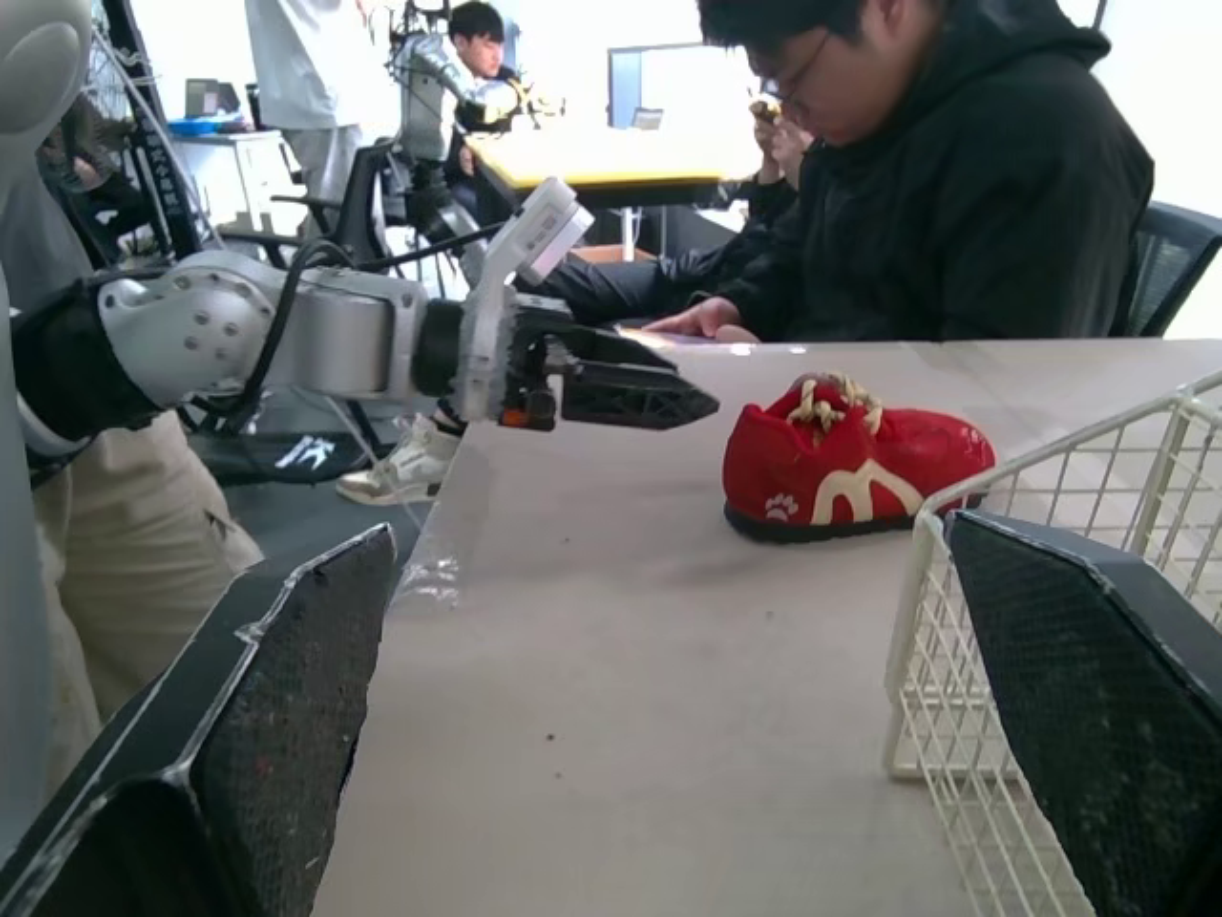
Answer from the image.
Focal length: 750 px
Do you know how wide the red shoe at <825, 467> is?
a. 4.4 cm
b. 25.8 cm
c. 14.3 cm
d. 7.9 cm
=> d
Is the red shoe at <825, 467> or the dark sleeve at <1037, 218> the nearer one?
a. the dark sleeve
b. the red shoe
=> b
What length does the red shoe at <825, 467> have?
a. 14.1 cm
b. 30.7 cm
=> a
What is the direct line distance between the red shoe at <825, 467> and the dark sleeve at <1037, 218>?
a. 48.6 cm
b. 89.2 cm
=> a
